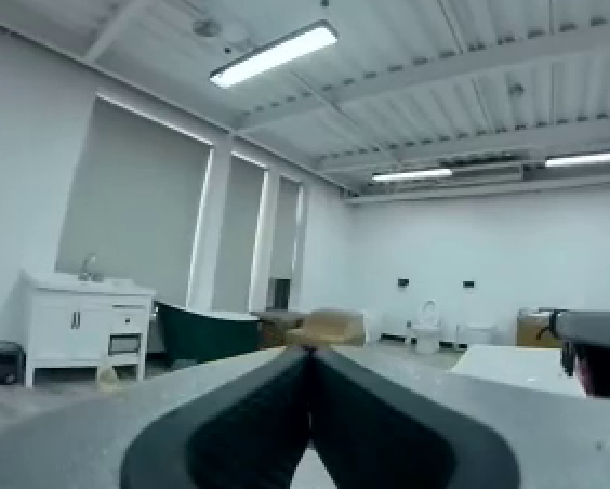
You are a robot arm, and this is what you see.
the point at [591, 284] range from camera = 12.9 feet
measured distance the point at [197, 72] to the point at [550, 37] = 10.4 feet
the point at [598, 139] z-depth = 9.5 feet
